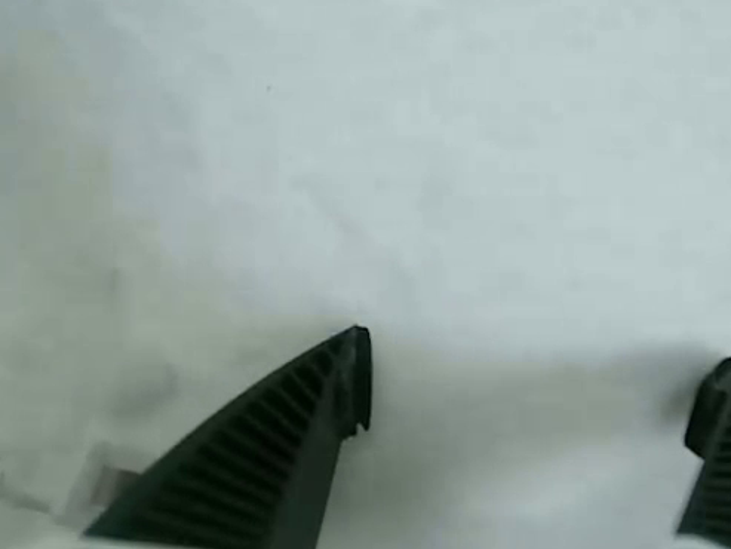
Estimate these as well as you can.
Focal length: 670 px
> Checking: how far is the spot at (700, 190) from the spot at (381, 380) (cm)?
about 6.6 centimetres
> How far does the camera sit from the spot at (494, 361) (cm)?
about 12.3 centimetres
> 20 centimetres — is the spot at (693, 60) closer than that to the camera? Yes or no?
yes
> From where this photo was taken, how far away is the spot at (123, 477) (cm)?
about 13.9 centimetres
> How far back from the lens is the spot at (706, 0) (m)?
about 0.105 metres
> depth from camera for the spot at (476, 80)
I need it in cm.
about 11.3 centimetres
